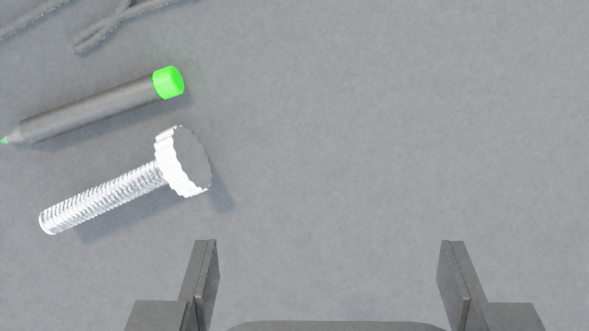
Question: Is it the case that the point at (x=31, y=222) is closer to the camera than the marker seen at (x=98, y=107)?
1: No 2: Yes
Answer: 1: No

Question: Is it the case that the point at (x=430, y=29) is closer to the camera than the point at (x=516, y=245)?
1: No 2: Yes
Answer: 2: Yes

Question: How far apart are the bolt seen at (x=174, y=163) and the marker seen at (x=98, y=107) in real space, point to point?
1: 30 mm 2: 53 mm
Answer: 2: 53 mm

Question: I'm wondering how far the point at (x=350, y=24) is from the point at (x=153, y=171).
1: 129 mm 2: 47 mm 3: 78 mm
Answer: 1: 129 mm

